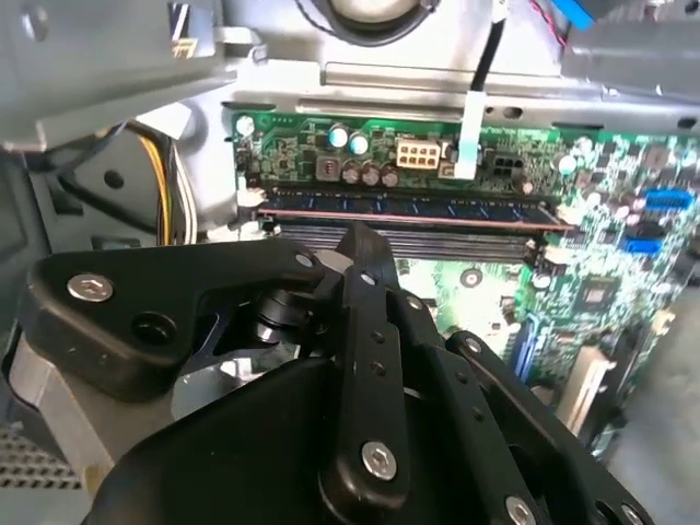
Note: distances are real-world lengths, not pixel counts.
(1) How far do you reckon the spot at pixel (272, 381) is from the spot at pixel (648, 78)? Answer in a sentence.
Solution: In the real scene, the spot at pixel (272, 381) and the spot at pixel (648, 78) are separated by 152 mm, point to point.
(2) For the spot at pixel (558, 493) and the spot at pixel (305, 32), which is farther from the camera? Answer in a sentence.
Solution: In terms of distance to the camera, between the spot at pixel (558, 493) and the spot at pixel (305, 32) the larger belongs to the spot at pixel (305, 32).
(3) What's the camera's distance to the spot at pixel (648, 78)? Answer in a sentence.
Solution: Relative to the camera, the spot at pixel (648, 78) sits at a depth of 141 mm.
